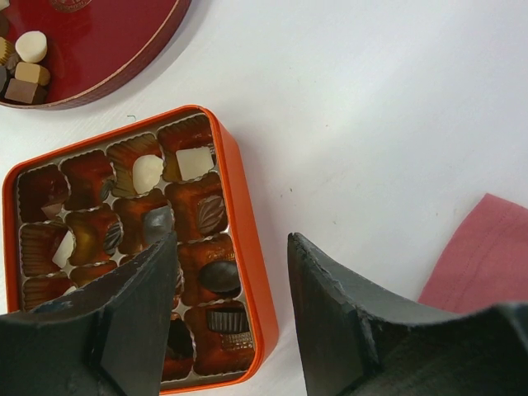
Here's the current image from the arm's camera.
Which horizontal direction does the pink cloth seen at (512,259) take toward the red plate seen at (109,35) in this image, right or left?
Left.
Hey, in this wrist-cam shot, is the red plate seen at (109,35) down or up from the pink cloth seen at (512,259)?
Up.
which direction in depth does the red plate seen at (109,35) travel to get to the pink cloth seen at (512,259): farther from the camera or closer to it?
Closer.
